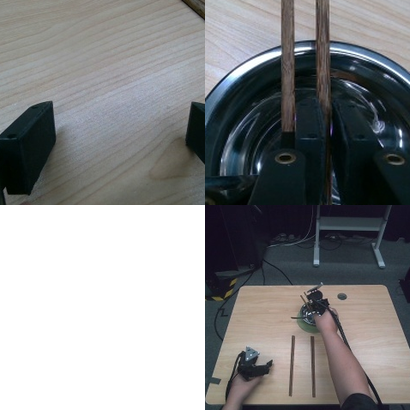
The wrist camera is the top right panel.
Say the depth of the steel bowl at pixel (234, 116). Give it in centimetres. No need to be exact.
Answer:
Around 14 cm
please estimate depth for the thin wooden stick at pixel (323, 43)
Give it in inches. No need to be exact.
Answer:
Around 4 in
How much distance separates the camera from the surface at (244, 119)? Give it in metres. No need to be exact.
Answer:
Around 0.14 m
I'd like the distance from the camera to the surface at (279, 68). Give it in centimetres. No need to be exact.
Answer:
Around 13 cm
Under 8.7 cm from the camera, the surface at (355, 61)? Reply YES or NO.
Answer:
NO
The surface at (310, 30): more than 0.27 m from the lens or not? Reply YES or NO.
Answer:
NO
